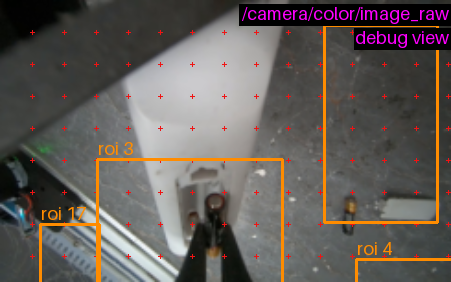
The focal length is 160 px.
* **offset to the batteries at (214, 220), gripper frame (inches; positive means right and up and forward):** (+0.0, +0.7, -0.3)
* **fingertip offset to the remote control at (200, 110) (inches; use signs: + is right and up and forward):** (-0.2, +2.9, -0.4)
